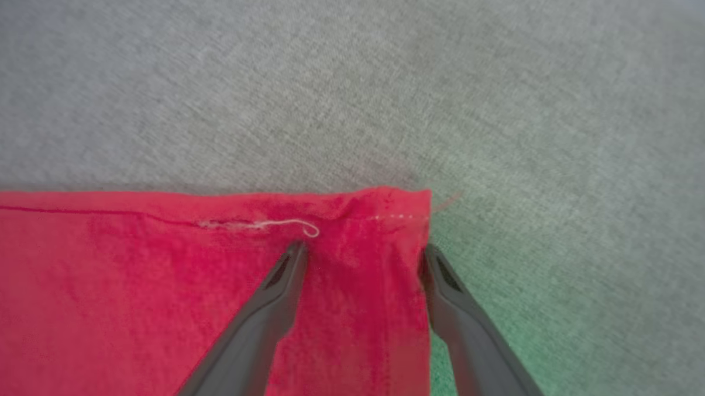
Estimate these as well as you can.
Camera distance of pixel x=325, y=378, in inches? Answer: Approx. 3.6 inches.
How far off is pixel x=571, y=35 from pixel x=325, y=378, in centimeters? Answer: Approx. 14.9 centimeters.
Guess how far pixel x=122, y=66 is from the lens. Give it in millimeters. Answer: Approx. 102 millimeters.
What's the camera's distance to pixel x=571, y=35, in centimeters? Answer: Approx. 10.4 centimeters.
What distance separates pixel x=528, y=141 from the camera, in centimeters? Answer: Approx. 9.6 centimeters.
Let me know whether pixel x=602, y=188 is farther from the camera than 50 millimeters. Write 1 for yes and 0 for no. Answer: 1
